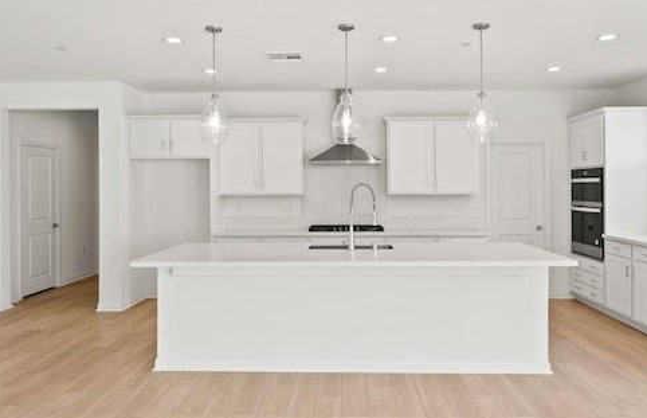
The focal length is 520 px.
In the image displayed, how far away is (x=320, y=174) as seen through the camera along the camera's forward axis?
656 cm

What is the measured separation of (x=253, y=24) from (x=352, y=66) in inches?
62.7

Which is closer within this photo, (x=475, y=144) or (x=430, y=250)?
(x=430, y=250)

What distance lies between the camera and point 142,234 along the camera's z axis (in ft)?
21.4

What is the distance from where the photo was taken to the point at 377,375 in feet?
12.8

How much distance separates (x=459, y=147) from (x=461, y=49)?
1759mm

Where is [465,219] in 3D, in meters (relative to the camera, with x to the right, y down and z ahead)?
(1.77, 0.13, 6.49)

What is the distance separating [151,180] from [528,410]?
5.11 m

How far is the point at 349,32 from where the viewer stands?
4058 mm

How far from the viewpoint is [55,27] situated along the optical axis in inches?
156

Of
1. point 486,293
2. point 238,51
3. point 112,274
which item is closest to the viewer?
point 486,293

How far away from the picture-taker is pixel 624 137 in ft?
17.8

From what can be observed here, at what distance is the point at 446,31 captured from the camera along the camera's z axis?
4.02 metres

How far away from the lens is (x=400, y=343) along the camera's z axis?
3974mm

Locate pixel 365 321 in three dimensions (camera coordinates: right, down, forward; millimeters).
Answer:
(323, 851, 3998)

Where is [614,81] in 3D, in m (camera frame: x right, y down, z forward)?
(3.34, -1.47, 5.87)

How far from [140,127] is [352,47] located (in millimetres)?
2910

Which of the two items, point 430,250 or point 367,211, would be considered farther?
point 367,211

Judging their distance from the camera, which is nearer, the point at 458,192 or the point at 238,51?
the point at 238,51

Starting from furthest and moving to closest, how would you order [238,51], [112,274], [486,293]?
1. [112,274]
2. [238,51]
3. [486,293]

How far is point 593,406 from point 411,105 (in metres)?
4.17

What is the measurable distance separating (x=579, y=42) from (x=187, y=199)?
472 centimetres

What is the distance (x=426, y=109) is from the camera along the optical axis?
6.50 m
